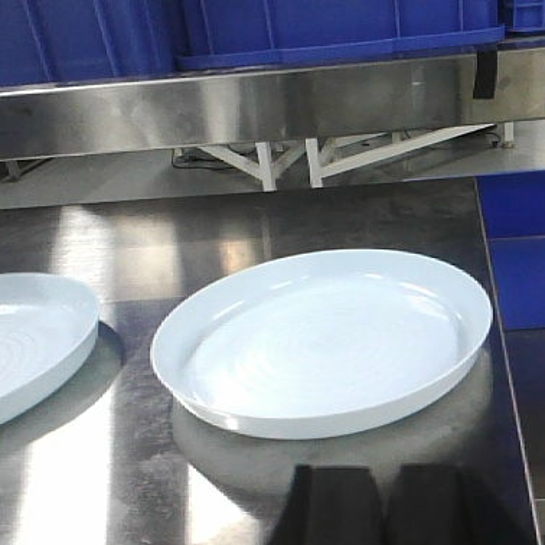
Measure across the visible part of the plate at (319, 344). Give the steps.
Real size ≈ 17.3 cm
Edge pixels: (154, 368), (491, 320)
Size in the image = √((491 − 154)² + (368 − 320)²) = 340 px
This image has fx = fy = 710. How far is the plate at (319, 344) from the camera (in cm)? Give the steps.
Distance from the camera = focal length × real size ÷ size in the image = 710 × 17.3 ÷ 340 = 36.1 cm
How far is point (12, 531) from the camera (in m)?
0.293
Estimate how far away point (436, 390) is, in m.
0.330
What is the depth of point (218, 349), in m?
0.404
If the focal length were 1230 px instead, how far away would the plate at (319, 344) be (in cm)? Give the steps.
Distance from the camera = focal length × real size ÷ size in the image = 1230 × 17.3 ÷ 340 = 62.6 cm
